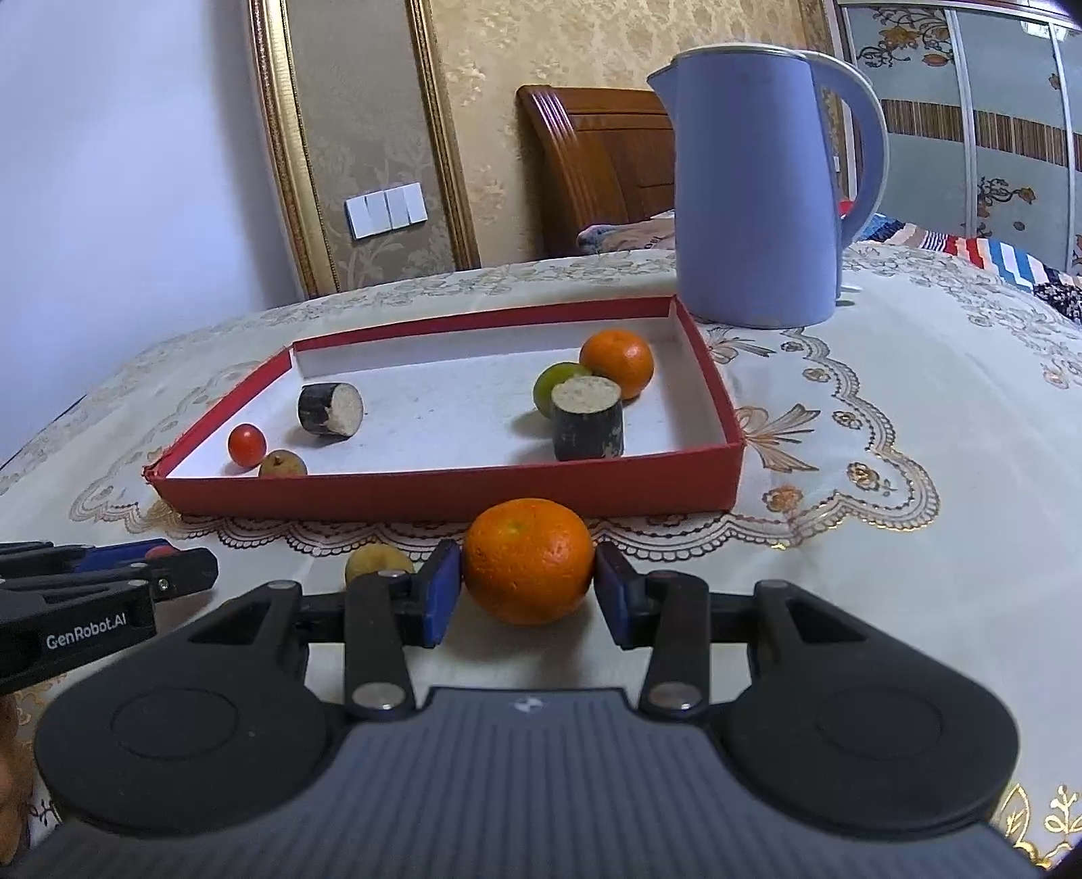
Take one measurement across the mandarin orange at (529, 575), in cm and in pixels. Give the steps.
Actual size ≈ 3.6 cm
Opposite edges: (529, 498), (529, 626)
Apparent size = 626 - 498 = 128 px
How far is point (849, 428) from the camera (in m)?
0.234
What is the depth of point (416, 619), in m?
0.091
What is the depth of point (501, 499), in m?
0.210
